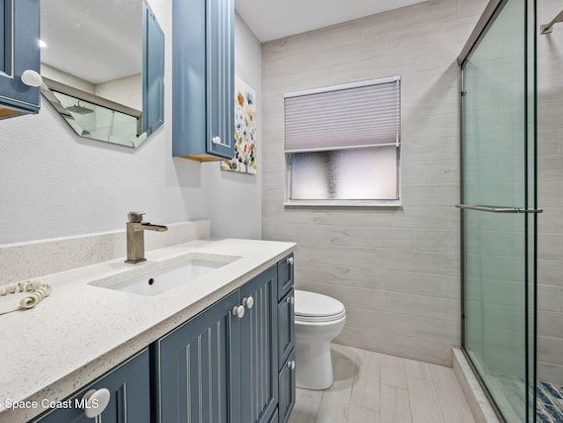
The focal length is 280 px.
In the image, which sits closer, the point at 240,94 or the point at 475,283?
the point at 475,283

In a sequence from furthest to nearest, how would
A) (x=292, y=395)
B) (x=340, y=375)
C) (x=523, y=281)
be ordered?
(x=340, y=375) → (x=292, y=395) → (x=523, y=281)

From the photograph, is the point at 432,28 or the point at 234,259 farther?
the point at 432,28

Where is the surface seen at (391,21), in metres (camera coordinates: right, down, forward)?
(0.78, -1.36, 2.02)

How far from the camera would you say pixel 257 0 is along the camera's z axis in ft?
6.32

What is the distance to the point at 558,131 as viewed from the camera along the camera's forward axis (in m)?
1.62

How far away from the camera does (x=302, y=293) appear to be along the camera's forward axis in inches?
77.1

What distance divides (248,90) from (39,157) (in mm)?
1582

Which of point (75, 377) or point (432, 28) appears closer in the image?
point (75, 377)

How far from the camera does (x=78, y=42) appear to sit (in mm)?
1009

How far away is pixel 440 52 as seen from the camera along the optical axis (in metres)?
1.91

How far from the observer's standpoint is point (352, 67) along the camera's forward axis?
2.13 metres

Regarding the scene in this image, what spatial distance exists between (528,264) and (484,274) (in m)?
0.46

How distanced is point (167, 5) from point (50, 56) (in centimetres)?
73

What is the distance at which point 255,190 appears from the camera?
2.33 metres

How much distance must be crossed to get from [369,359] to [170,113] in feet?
6.69

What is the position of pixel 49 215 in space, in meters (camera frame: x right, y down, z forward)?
(-0.76, 0.01, 0.92)

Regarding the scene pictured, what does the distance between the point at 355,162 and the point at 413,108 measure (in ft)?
1.76

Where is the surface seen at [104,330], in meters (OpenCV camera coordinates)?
(-0.33, 0.22, 0.52)

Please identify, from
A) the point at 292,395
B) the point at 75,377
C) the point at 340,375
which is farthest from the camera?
the point at 340,375

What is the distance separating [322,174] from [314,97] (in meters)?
0.61

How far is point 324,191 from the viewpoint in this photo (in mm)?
2311

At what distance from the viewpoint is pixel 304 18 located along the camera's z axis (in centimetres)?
210
